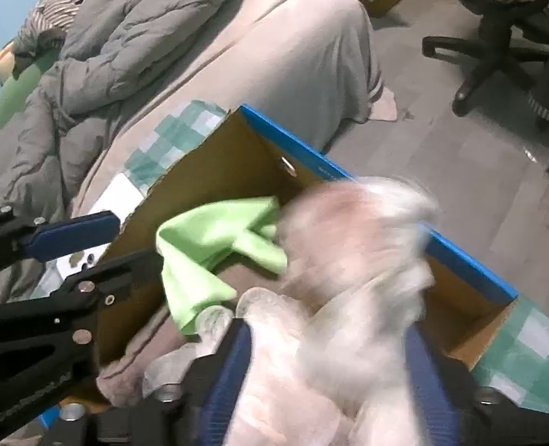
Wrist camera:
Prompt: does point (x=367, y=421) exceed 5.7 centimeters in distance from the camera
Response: Yes.

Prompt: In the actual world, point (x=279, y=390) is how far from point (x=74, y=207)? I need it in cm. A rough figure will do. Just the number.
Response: 90

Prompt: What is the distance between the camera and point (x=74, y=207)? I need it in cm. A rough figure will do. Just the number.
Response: 84

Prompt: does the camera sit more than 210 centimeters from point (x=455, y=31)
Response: No.

